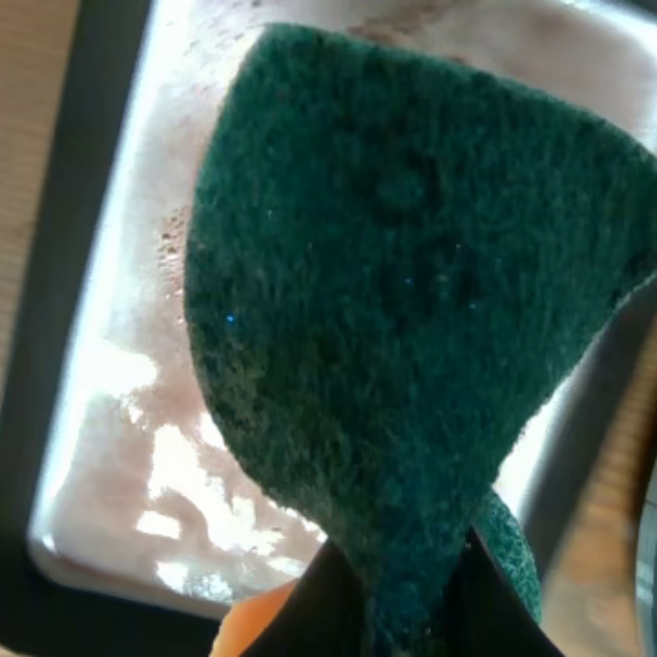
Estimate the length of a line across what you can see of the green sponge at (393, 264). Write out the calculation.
Actual size ≈ 6.0 cm
Edges: (243, 468), (524, 87)
Apparent size = √((524 - 243)² + (468 - 87)²) = 473 px
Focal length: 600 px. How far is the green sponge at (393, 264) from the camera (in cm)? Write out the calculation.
Distance = focal length · actual size / apparent size = 600 · 6.0 / 473 = 7.6 cm
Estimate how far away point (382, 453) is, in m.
0.071
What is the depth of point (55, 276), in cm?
20.6
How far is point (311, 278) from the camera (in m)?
0.071
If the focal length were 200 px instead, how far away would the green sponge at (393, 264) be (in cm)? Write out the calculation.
Distance = focal length · actual size / apparent size = 200 · 6.0 / 473 = 2.5 cm
